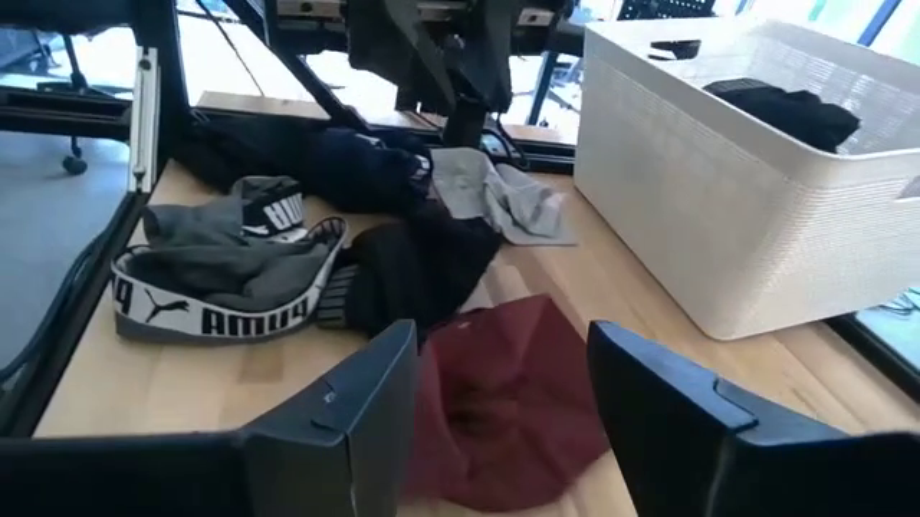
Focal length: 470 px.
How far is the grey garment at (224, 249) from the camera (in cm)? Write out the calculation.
Physical size ~ 13.6 cm
Opposite edges: (145, 225), (314, 276)
Apparent size = sqrt((314 - 145)**2 + (276 - 225)**2) = 177 px
Distance from the camera = focal length * physical size / apparent size = 470 * 13.6 / 177 = 36.1 cm
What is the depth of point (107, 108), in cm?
54.2
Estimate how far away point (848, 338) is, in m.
0.520
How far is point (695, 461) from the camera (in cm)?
6.7
